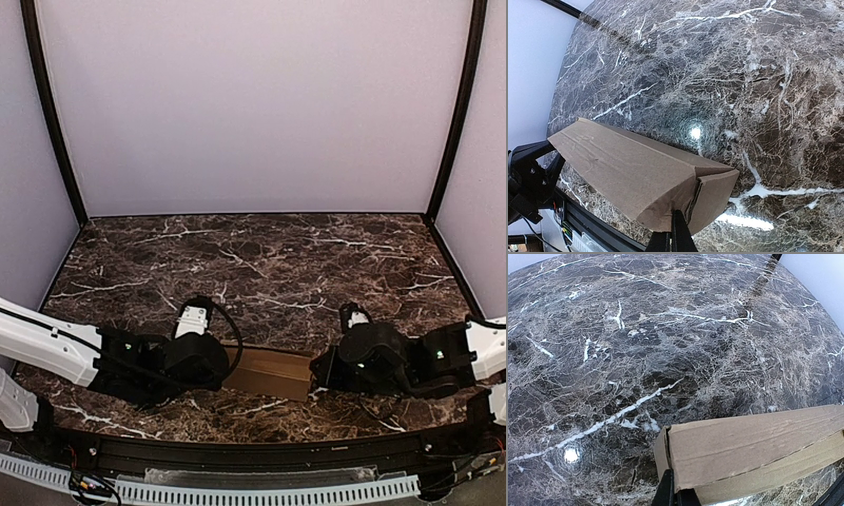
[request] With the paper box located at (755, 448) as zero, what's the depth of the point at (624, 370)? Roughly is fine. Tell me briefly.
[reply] 138 millimetres more distance.
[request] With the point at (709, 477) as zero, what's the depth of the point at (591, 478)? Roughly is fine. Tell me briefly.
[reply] 91 millimetres more distance.
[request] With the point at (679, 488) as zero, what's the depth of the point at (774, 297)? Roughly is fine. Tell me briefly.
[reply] 292 millimetres more distance.
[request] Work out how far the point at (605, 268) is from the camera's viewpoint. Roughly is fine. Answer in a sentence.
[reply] It's about 326 millimetres away.
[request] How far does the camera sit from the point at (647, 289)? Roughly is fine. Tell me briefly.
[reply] About 300 millimetres.
